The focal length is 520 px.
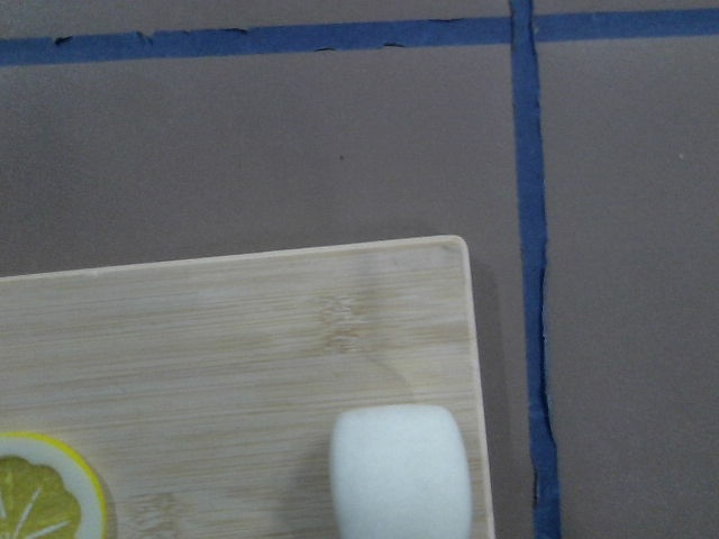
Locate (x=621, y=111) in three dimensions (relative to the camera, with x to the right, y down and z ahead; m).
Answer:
(0.094, -0.058, 0.187)

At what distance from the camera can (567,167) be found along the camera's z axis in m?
0.186

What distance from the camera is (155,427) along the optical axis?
0.167m

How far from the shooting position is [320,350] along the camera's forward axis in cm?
16.8

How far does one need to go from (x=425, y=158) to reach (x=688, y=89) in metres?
0.098

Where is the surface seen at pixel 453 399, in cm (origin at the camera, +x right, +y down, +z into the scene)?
(3.0, 4.1, 16.8)

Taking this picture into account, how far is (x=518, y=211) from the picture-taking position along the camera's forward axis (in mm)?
185

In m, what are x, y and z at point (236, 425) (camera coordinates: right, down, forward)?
(-0.040, 0.049, 0.168)

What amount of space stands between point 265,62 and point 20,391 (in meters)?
0.138

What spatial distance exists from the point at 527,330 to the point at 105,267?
144mm

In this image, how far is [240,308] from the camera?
16.9 centimetres

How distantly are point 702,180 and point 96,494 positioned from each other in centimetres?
23.0

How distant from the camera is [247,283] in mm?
170

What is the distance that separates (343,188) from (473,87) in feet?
0.194

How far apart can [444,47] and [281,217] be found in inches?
3.33

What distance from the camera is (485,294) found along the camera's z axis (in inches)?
7.22

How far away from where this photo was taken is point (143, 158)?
0.185m

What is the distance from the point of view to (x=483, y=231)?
0.185 metres
